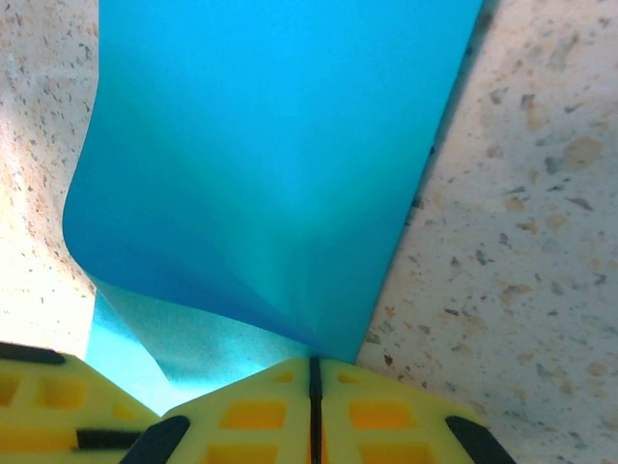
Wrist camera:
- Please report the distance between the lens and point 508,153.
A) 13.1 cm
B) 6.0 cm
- B
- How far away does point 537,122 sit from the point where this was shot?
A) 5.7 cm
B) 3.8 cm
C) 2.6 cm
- A
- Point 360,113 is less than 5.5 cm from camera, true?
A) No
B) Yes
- A
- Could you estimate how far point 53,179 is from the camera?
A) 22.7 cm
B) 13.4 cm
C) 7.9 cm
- B
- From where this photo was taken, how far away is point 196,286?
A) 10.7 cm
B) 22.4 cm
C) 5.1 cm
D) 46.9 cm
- A
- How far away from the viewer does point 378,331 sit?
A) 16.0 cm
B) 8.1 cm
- B
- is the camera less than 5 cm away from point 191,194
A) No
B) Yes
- A
